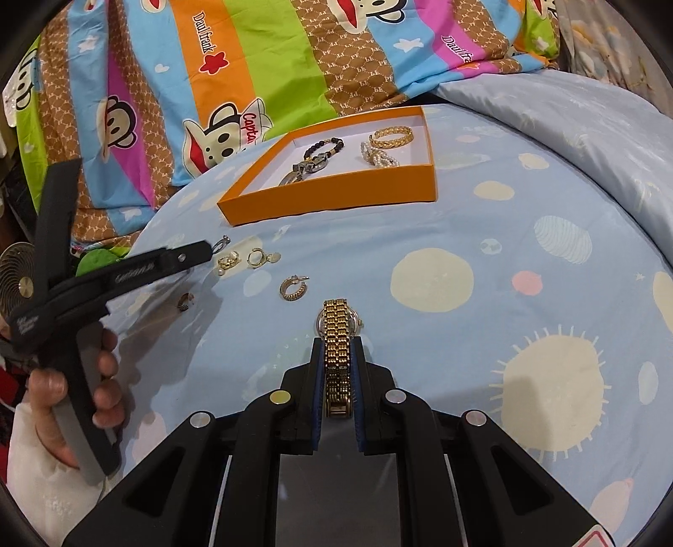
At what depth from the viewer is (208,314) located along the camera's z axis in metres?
0.179

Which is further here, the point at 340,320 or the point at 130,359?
the point at 130,359

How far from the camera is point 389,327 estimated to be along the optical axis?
5.11 inches

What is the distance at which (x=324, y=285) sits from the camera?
161 mm

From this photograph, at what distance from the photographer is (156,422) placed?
0.421ft

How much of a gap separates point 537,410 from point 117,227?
0.773m

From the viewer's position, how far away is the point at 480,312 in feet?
0.386

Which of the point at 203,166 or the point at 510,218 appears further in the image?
the point at 203,166

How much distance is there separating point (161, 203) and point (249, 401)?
599 mm

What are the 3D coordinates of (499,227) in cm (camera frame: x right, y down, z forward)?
(10.7, -3.7, 14.8)

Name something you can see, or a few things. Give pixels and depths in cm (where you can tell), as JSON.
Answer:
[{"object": "pale blue quilt", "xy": [567, 110]}, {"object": "orange box", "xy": [336, 195], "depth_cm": 19.9}, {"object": "gold watch", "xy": [338, 336], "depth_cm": 11.7}]

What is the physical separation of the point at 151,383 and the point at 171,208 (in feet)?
1.229

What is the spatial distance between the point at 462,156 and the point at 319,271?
18.7cm

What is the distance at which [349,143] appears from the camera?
316mm

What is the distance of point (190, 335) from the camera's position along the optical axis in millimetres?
171

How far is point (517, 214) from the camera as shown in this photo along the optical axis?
150 millimetres

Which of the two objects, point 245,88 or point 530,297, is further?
point 245,88

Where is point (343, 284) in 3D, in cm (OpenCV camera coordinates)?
(0.3, 0.1, 15.8)
